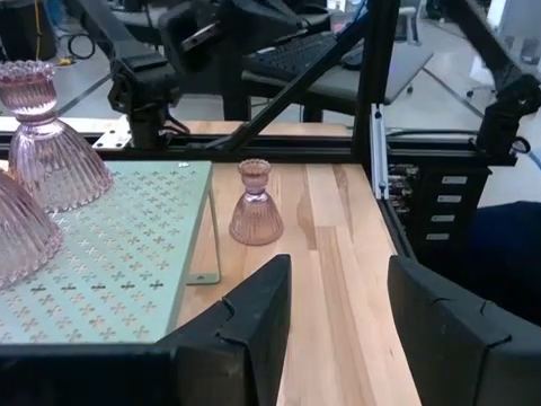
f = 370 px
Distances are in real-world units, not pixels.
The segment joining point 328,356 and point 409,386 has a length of 7.4 cm.
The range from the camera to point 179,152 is 62.2 cm.
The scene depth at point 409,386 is 30.0 cm.
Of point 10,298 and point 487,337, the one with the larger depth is point 10,298.
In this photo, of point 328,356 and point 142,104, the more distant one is point 142,104.
